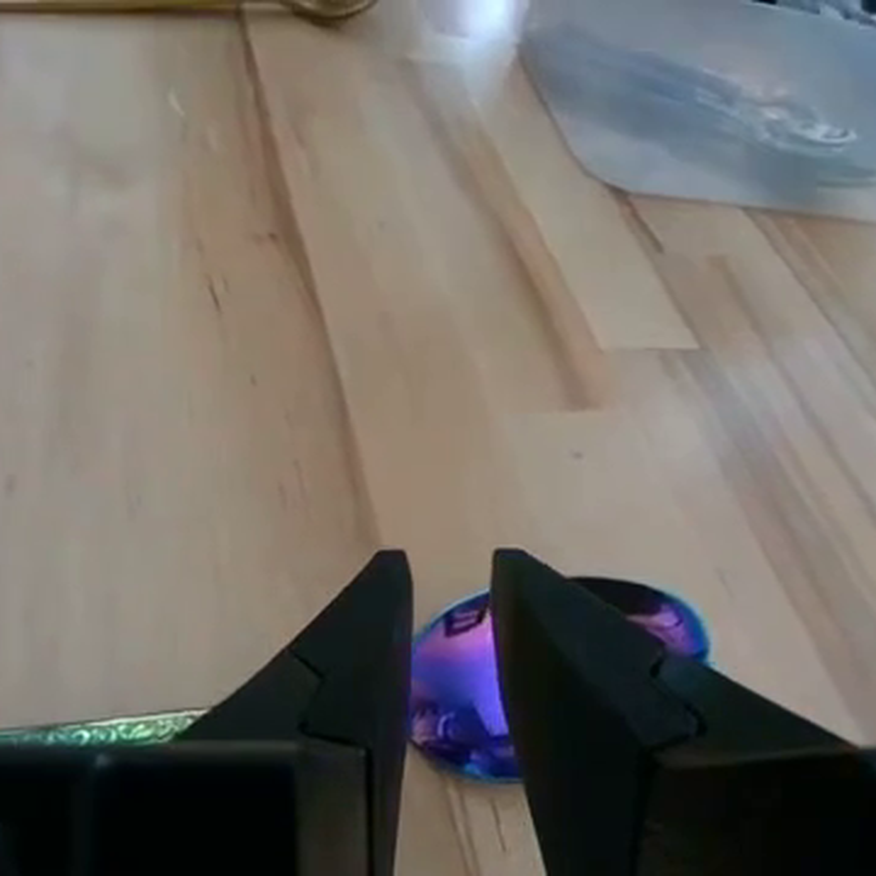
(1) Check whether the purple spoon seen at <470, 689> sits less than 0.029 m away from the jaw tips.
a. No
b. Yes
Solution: a
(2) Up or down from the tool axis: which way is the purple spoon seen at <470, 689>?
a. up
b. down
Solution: b
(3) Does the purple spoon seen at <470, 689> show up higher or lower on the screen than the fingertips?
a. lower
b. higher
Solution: a
